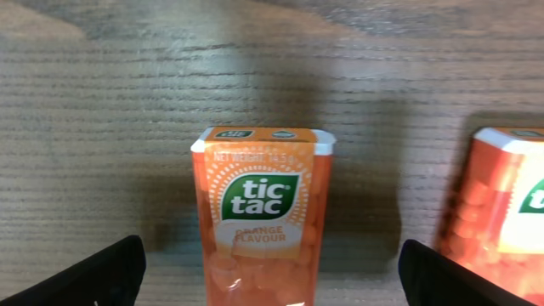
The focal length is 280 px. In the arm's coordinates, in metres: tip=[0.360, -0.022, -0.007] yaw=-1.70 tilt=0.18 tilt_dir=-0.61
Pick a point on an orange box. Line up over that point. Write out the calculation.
Orange box: at (261, 165)
Where the gripper would land: (266, 255)
Gap right in the image ≈ -0.001 m
Gap up in the image ≈ 0.037 m
Image right, in the arm's axes = (cos(yaw), sin(yaw)) = (cos(-1.70), sin(-1.70)) = (-0.129, -0.992)
Image up, in the arm's axes = (-sin(yaw), cos(yaw)) = (0.992, -0.129)
Move = gap right × image right + gap up × image up = -0.001 × (-0.129, -0.992) + 0.037 × (0.992, -0.129) = (0.037, -0.004) m
Goal = tip + move = (0.360, -0.022) + (0.037, -0.004) = (0.397, -0.026) m
Distance to move = √(0.037² + (-0.004)²) = 0.037 m
Lined up to begin with (within 0.02 m)? 0.037 ≥ 0.02, so no
